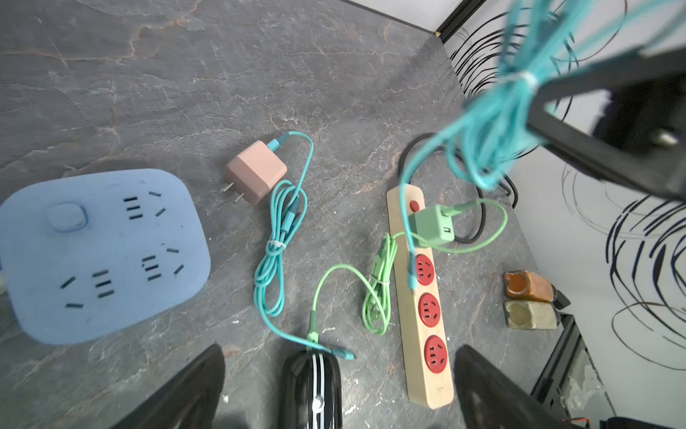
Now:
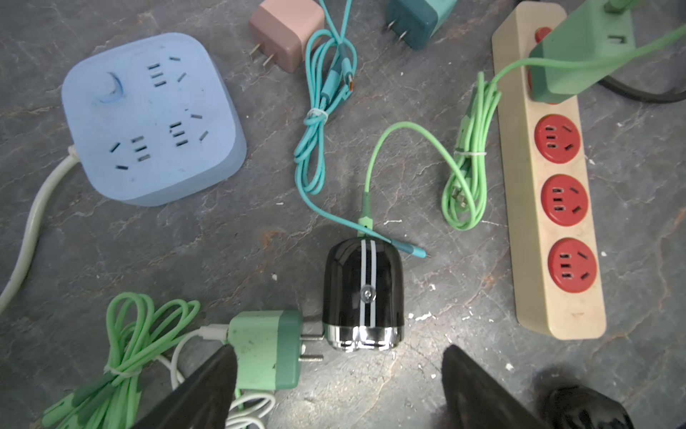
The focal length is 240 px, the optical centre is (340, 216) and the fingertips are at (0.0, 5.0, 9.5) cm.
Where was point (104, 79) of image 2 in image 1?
[69, 209]
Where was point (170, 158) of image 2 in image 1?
[138, 294]
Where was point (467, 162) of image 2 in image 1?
[379, 286]
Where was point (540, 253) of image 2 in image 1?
[419, 347]
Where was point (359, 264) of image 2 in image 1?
[309, 377]
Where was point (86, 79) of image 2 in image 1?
[41, 205]
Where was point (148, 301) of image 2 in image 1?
out of view
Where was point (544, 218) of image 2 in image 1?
[420, 323]
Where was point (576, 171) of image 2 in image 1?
[433, 290]
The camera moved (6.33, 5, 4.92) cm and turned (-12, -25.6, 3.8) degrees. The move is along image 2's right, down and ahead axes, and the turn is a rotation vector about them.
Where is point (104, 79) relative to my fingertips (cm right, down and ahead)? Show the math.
In image 1: (69, 209)
Lens distortion: small
Corrected for the turn = (69, 209) rotated by (12, 25.6, -3.8) degrees = (235, 177)
Shift in x = 235 − 104 = 131 px
Pixels from centre = 235 − 340 = -105 px
Depth = (focal length × move right − pixels from centre × move ahead) / shift = (240 × 6.33 − (-105) × 4.92) / 131 = (1519.2 − (-516.6)) / 131 = 2035.8 / 131 = 15.5 cm
Right of the camera ≈ -15.3 cm
Down from the camera ≈ -8.3 cm
Offset = (right, down, depth) − fingertips = (-15.3, -8.3, 15.5) − (0.0, 5.0, 9.5) = (-15.3, -13.3, 6.0) cm
Between the fingers? no
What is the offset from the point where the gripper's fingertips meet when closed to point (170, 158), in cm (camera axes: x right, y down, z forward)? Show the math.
In image 1: (138, 294)
Lens distortion: small
Corrected for the turn = (138, 294) rotated by (12, 25.6, -3.8) degrees = (285, 237)
Shift in x = 285 − 170 = 115 px
Pixels from centre = 285 − 340 = -55 px
Depth = (focal length × move right − pixels from centre × move ahead) / shift = (240 × 6.33 − (-55) × 4.92) / 115 = (1519.2 − (-270.6)) / 115 = 1789.8 / 115 = 15.6 cm
Right of the camera ≈ -11.1 cm
Down from the camera ≈ -3.5 cm
Offset = (right, down, depth) − fingertips = (-11.1, -3.5, 15.6) − (0.0, 5.0, 9.5) = (-11.1, -8.5, 6.1) cm
Between the fingers? no
